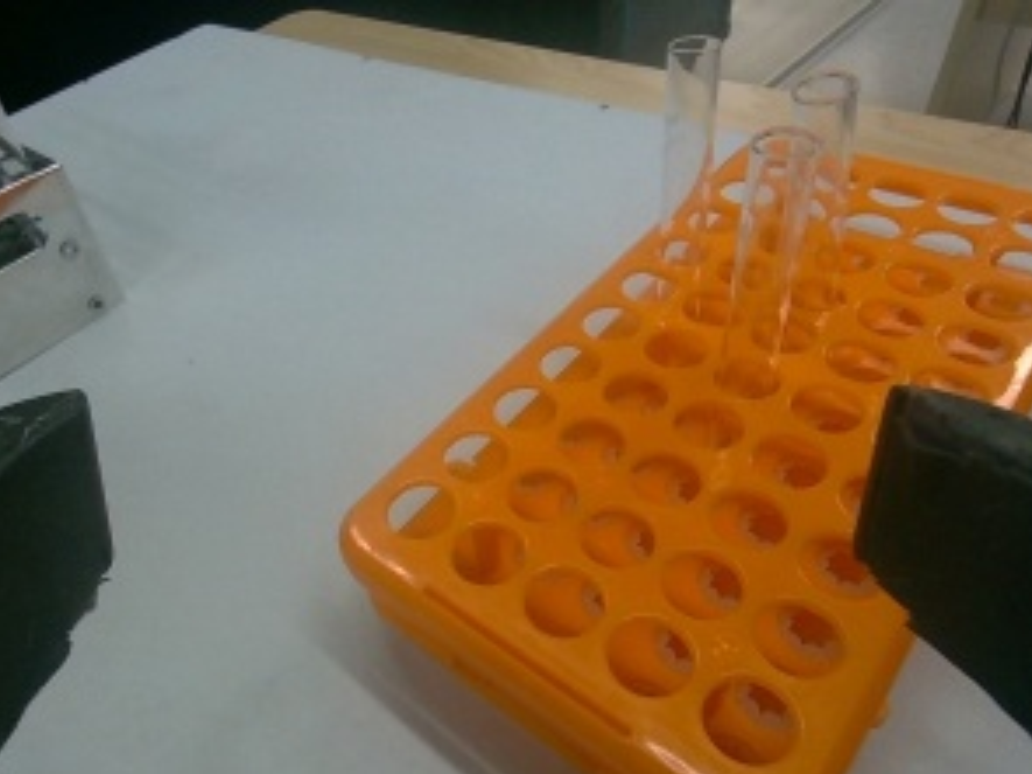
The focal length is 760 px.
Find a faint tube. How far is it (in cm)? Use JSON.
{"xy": [785, 148], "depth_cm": 17.3}
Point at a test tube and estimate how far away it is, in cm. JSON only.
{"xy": [690, 68], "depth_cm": 21.9}
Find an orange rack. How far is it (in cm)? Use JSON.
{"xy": [599, 541], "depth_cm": 18.9}
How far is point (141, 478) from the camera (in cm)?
29.0
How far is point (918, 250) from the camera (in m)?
0.244
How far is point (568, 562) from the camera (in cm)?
18.2
